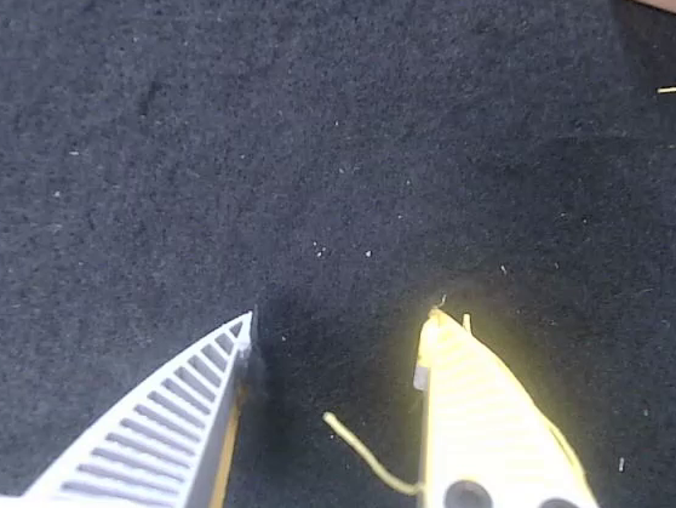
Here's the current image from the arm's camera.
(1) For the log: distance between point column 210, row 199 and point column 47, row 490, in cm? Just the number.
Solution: 7.6
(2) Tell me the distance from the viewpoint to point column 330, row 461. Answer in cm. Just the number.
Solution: 13.4
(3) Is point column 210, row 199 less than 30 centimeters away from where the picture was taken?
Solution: Yes
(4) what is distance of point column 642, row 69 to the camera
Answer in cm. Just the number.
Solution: 15.1
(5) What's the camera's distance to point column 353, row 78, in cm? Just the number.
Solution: 14.1
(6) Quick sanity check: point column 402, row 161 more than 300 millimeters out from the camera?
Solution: No
